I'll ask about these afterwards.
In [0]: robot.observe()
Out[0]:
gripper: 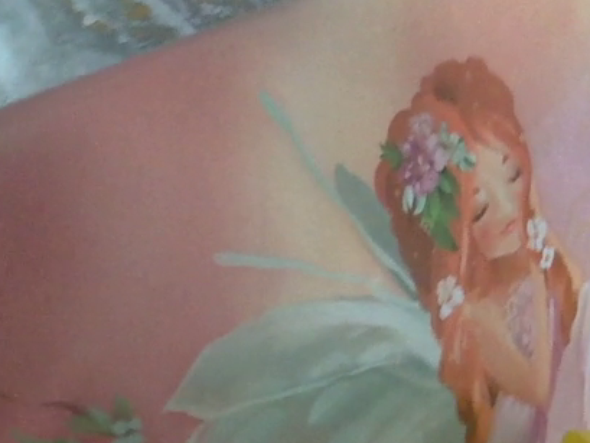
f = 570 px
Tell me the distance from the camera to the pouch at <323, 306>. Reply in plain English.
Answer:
Estimated at 7.0 cm.
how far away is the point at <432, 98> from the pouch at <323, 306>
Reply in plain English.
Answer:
I get 3.4 cm.
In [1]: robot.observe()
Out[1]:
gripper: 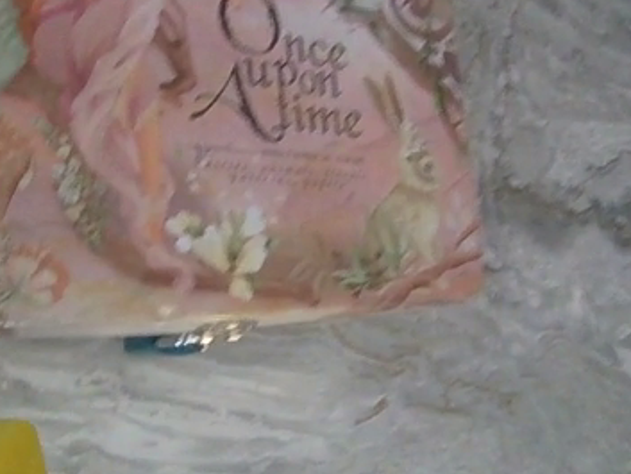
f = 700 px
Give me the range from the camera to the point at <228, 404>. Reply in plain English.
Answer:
Roughly 32.0 cm from the viewpoint.
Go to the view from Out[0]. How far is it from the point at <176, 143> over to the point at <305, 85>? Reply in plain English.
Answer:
~1.8 cm
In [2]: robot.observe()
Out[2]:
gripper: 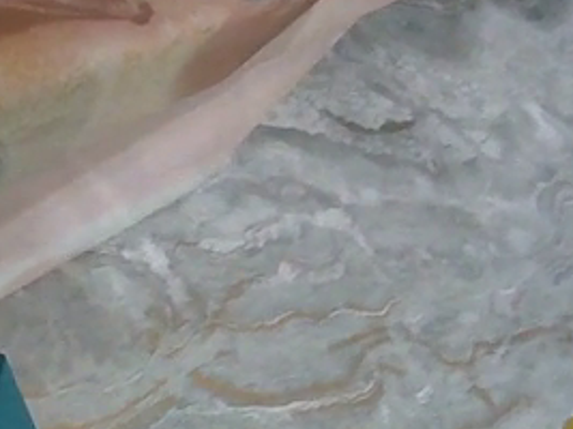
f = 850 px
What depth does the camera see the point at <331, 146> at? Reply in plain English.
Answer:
Roughly 24.5 cm from the viewpoint.
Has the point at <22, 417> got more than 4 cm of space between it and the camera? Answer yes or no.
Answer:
Yes.
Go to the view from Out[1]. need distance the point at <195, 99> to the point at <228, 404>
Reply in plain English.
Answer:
Close to 14.6 cm.
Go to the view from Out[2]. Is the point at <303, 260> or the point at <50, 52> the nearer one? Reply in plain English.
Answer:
It's the point at <50, 52>.
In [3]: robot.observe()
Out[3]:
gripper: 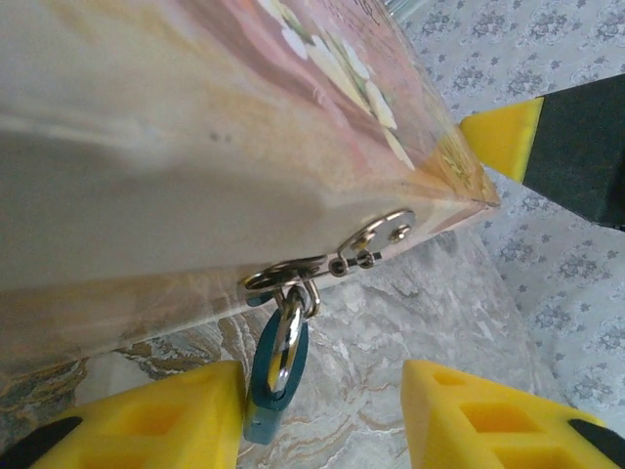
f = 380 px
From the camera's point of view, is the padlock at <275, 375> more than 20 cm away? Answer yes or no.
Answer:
No.
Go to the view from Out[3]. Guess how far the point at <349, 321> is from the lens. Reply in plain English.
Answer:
Close to 19.2 cm.
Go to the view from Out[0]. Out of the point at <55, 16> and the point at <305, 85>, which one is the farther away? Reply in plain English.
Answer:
That's the point at <55, 16>.
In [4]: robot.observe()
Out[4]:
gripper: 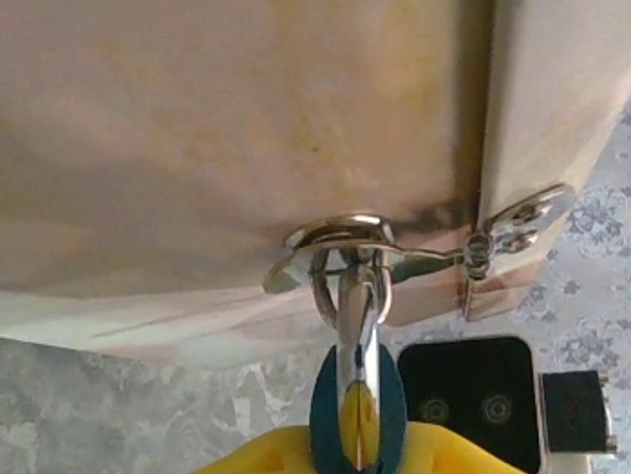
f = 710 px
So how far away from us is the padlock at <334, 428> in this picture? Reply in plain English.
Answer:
Depth: 8.3 cm.
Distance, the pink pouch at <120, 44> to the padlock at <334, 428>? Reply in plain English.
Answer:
Close to 4.8 cm.
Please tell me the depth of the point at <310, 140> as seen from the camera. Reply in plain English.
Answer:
I'd say 7.8 cm.
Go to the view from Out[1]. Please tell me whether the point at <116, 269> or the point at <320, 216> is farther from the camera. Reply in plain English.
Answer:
The point at <320, 216>.
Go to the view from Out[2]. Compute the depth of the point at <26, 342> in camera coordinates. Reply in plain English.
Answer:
Somewhere near 15.6 cm.
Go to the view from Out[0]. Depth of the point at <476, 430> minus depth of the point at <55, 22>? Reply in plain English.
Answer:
My estimate is -4.9 cm.
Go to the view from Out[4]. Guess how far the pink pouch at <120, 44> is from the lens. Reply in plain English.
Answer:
Roughly 5.9 cm from the viewpoint.
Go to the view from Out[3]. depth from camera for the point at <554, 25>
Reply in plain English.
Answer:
57.5 cm from the camera.
